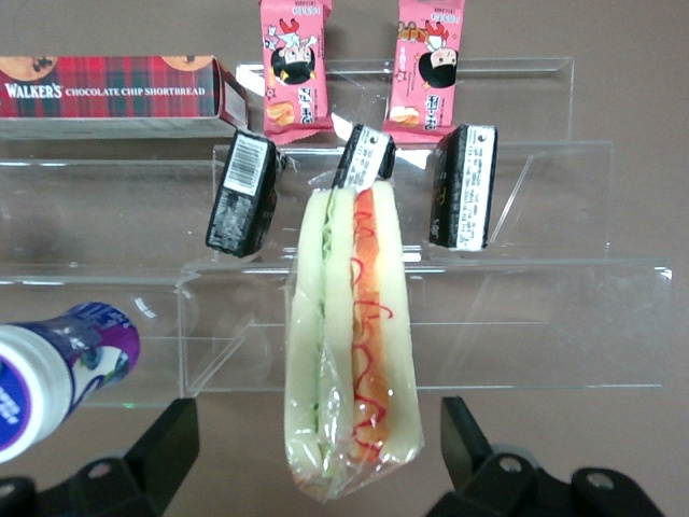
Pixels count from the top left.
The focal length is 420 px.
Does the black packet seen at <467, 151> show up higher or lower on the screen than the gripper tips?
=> The black packet seen at <467, 151> is higher in the picture.
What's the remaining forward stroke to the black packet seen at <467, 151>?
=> The forward offset of the black packet seen at <467, 151> from the gripper's fingertips along the gripper's axis is 10.3cm.
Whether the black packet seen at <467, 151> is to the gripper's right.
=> Yes.
